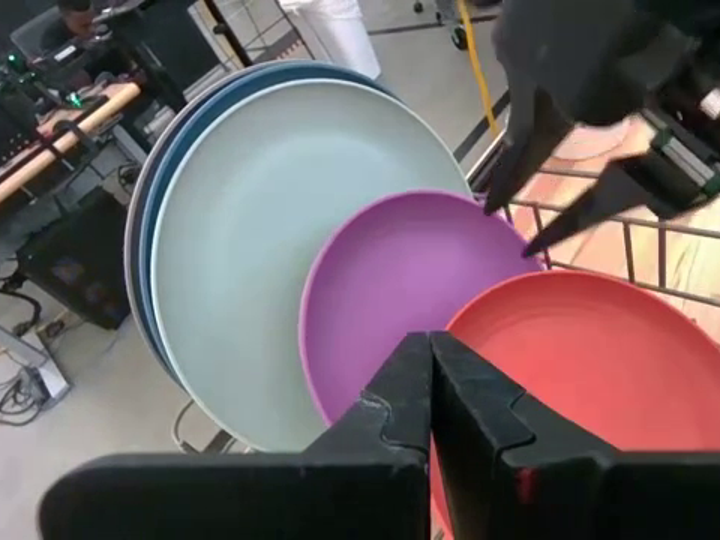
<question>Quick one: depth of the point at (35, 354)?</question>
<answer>~92.2 in.</answer>
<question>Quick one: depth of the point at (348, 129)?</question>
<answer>~13.3 in.</answer>
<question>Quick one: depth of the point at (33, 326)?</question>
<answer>~103.2 in.</answer>
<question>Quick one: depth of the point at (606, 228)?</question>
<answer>~18.2 in.</answer>
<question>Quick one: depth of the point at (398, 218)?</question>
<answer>~13.0 in.</answer>
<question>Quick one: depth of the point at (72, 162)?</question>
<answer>~78.3 in.</answer>
